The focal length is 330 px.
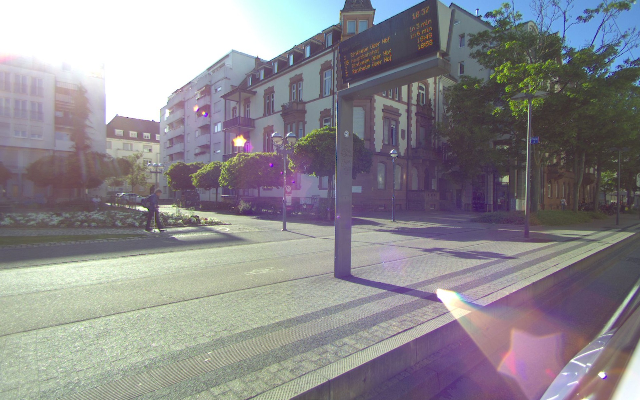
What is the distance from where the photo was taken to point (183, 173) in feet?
127

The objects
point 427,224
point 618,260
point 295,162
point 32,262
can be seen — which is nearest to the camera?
point 32,262

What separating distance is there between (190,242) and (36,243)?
12.8ft

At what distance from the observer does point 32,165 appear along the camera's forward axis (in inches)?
1379

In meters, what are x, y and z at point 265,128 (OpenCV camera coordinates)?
(-5.49, -7.11, 36.17)

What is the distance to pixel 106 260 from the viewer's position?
7305 mm

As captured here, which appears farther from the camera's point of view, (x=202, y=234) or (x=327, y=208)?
(x=327, y=208)

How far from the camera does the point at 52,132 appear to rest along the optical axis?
40.3 metres

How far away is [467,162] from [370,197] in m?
9.29

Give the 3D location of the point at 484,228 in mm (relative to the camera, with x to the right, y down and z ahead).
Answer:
(7027, 1288, 13805)

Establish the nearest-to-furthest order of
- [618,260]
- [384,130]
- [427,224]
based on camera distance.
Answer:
[618,260] < [427,224] < [384,130]

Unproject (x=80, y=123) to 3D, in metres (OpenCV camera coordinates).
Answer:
(-29.98, -8.91, 42.26)

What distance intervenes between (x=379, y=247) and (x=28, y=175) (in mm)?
41467

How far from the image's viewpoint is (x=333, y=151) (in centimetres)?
1728

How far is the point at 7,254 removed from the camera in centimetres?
769

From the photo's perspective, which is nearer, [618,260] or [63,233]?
[618,260]

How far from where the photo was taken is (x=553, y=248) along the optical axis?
764 centimetres

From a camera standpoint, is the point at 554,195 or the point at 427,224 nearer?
the point at 427,224

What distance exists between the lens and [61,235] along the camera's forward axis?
10.4 meters

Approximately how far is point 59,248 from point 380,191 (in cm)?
2288

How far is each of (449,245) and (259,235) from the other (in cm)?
618

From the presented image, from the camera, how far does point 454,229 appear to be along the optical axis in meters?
13.1

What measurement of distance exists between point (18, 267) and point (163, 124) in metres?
64.6
